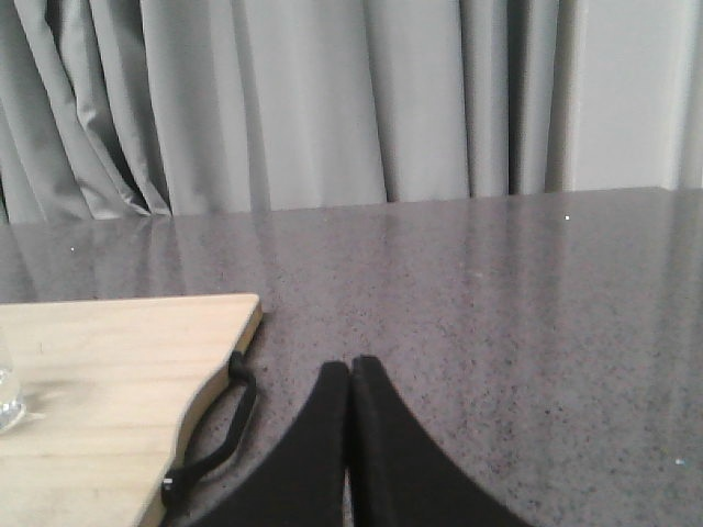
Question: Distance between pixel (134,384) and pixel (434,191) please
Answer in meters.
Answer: Roughly 0.504 meters.

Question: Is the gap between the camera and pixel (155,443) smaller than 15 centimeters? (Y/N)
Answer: N

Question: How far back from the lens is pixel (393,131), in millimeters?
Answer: Looks like 707 millimeters.

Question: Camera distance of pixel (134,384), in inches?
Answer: It's about 11.5 inches away.

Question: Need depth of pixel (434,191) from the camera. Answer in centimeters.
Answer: Depth: 71.7 centimeters.

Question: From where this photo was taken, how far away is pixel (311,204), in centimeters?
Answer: Estimated at 74.0 centimeters.

